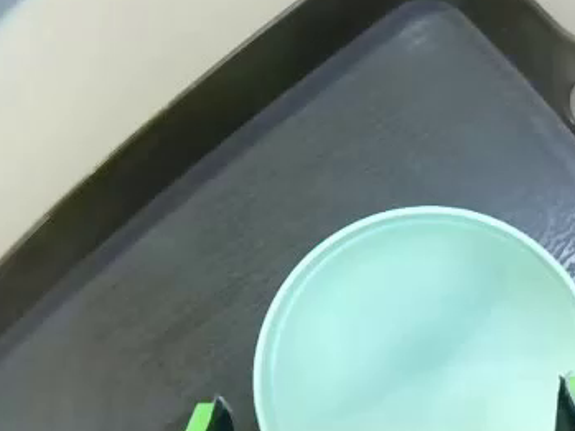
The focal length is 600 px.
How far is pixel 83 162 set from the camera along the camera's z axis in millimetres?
301

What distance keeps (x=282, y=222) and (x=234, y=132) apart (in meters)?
0.049

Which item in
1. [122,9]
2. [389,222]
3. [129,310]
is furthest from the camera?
[122,9]

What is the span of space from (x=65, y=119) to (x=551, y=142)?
0.805 ft

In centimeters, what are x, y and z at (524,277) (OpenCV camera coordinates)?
(7.7, 2.1, 18.4)

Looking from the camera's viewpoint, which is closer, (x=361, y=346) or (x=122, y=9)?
(x=361, y=346)

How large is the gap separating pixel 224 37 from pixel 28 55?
0.131m

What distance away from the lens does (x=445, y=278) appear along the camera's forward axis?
204 millimetres

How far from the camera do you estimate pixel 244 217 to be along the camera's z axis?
0.866 ft

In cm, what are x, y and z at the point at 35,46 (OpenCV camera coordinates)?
(-15.2, -9.8, 32.7)

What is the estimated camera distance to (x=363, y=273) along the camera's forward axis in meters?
0.203

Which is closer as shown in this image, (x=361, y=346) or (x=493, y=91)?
(x=361, y=346)

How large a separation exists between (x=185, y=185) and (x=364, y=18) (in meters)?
0.112

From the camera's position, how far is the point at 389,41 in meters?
0.258

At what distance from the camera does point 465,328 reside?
0.207 metres

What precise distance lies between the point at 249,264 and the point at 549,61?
0.154 meters

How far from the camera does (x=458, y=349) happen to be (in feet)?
0.679

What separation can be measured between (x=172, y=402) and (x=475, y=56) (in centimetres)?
20.5

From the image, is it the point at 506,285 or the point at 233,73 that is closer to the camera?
the point at 506,285

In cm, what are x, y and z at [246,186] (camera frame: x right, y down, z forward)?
(-1.8, -1.3, 26.6)

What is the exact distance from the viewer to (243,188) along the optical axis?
10.50 inches

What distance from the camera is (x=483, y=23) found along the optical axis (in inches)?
9.58

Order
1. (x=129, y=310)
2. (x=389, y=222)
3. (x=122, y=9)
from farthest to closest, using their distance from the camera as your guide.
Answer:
(x=122, y=9) → (x=129, y=310) → (x=389, y=222)
